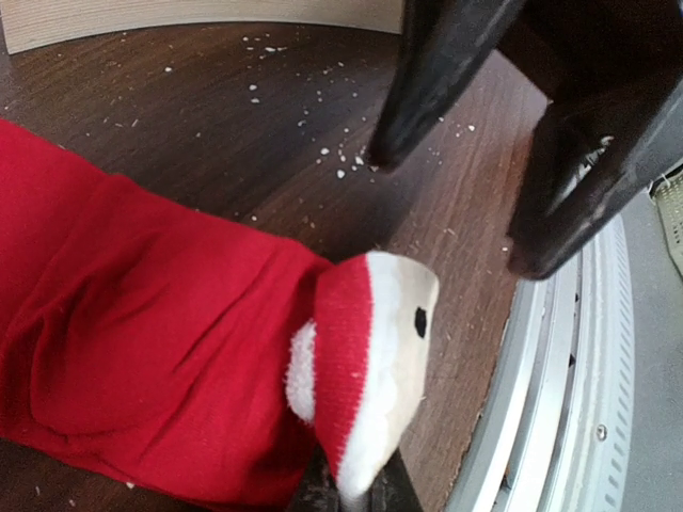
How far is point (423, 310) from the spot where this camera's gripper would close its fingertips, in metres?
0.044

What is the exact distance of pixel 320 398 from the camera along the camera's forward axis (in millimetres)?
80

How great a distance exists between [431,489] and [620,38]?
158 millimetres

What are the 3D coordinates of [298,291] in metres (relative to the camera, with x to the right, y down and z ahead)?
(-0.016, 0.008, 0.107)

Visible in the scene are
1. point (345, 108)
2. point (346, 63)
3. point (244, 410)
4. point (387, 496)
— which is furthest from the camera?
point (346, 63)

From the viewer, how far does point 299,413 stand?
3.29 inches

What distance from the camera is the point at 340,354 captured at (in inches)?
3.25

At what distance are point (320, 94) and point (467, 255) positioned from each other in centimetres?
11.0

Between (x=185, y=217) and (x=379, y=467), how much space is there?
3.41 inches

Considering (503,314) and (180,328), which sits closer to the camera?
(180,328)

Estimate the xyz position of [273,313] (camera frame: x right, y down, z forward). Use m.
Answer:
(-0.022, 0.013, 0.100)

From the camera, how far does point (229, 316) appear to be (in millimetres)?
93

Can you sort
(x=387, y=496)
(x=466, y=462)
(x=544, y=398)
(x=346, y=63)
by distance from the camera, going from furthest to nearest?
(x=346, y=63), (x=544, y=398), (x=466, y=462), (x=387, y=496)

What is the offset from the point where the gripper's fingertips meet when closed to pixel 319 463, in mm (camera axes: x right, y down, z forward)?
(-8, -6, -17)

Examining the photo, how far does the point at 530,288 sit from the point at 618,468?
5.16 inches

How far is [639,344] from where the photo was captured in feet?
0.738

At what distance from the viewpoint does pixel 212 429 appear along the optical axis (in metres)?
0.079

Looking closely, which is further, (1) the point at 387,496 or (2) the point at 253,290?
(2) the point at 253,290

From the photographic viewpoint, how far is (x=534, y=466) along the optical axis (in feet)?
0.429

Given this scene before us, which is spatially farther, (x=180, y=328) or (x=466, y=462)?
(x=466, y=462)

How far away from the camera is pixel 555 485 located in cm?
13.0

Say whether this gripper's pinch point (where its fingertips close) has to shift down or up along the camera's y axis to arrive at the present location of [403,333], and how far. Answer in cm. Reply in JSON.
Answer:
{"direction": "up", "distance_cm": 3.6}

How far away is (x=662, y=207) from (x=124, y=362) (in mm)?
767

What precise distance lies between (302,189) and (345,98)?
7.3cm

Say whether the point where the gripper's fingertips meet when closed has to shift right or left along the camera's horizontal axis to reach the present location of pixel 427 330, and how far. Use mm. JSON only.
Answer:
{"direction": "right", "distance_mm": 20}

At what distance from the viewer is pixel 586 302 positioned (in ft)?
0.681

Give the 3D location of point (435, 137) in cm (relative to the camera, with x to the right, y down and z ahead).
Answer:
(5.0, -7.7, 20.1)
